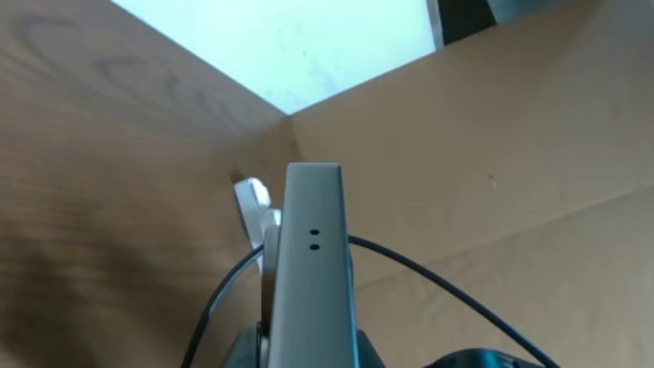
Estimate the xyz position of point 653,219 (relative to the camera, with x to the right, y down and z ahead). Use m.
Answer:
(0.573, 0.062, 0.942)

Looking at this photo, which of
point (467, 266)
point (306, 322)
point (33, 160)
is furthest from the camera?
point (467, 266)

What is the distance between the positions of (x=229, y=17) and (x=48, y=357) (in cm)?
51.5

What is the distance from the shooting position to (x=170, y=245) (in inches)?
21.56

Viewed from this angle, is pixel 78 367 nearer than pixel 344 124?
Yes

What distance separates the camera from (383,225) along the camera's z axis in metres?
1.073

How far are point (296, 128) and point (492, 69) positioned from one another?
1.392ft

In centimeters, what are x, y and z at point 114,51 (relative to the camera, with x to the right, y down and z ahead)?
(-23.3, -14.5, 57.6)

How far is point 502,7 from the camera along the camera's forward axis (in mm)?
1086

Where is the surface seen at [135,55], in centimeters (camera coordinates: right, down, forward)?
(-22.5, -15.2, 61.9)

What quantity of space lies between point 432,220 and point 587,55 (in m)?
0.434

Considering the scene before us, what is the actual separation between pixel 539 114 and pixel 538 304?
357mm

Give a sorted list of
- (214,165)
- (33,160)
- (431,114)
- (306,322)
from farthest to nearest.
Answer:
(431,114), (214,165), (33,160), (306,322)

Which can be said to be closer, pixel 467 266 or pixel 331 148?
pixel 467 266

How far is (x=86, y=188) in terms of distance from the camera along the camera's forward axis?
45.0 centimetres

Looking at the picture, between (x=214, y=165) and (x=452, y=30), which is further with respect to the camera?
(x=452, y=30)

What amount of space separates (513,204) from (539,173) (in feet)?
0.251

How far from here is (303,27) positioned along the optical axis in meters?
0.825

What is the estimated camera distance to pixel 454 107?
1072mm

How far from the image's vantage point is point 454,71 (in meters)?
1.084

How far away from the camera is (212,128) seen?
0.767 metres

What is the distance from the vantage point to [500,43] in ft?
3.500

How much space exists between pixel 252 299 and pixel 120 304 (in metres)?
0.264
